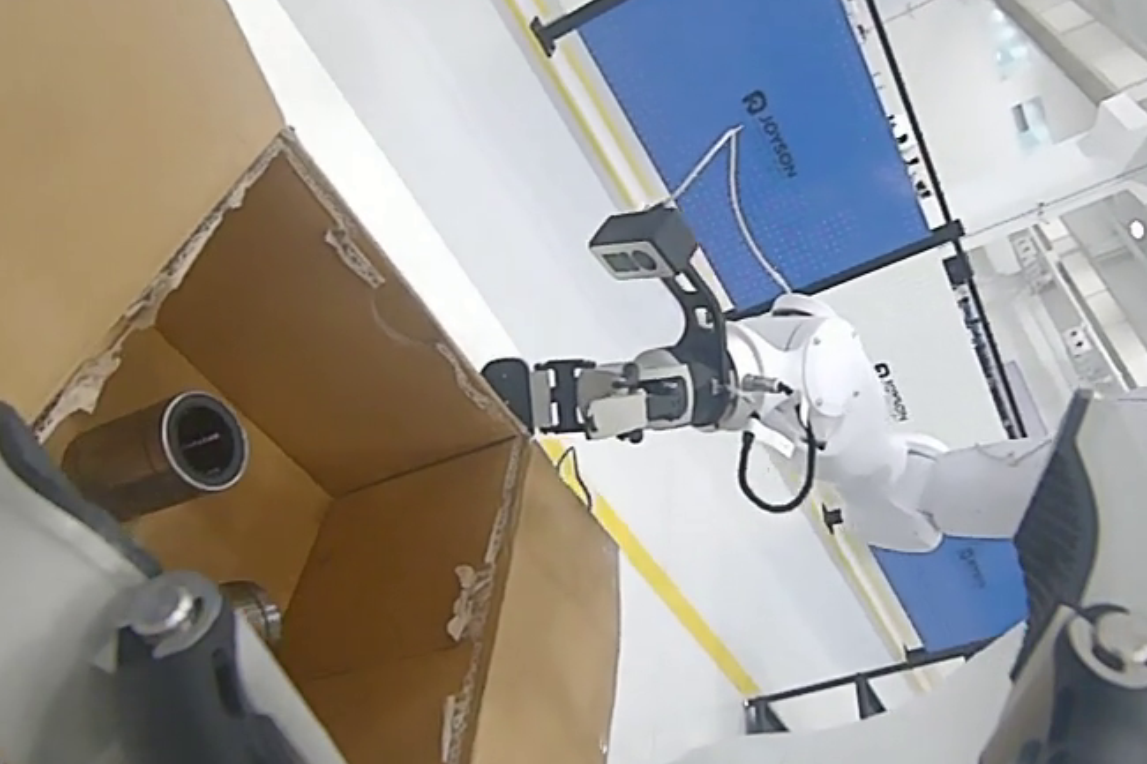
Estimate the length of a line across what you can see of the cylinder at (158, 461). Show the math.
Physical size ≈ 4.9 cm
Edges: (139, 410), (174, 504)
Size in pixels = sqrt((174 - 139)^2 + (504 - 410)^2) = 100 px
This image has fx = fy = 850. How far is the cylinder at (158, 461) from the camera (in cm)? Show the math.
Depth = focal length * physical size / size in pixels = 850 * 4.9 / 100 = 41.6 cm
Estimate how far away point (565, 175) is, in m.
2.935
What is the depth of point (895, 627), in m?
4.127
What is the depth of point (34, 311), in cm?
24.7
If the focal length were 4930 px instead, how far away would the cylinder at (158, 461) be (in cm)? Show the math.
Depth = focal length * physical size / size in pixels = 4930 * 4.9 / 100 = 241.6 cm
